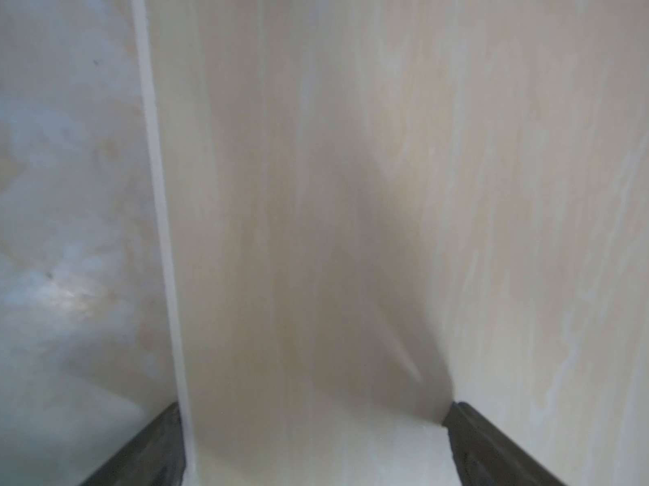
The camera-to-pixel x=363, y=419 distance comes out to 9 cm.
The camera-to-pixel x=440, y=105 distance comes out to 9 cm.
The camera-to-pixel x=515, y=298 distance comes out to 10 cm.
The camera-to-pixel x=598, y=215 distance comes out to 10 cm.
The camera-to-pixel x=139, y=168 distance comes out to 8 cm.
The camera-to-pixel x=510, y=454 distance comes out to 7 cm.
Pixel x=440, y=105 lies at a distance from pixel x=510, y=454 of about 9 cm.
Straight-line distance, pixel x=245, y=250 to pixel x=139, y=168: 4 cm.
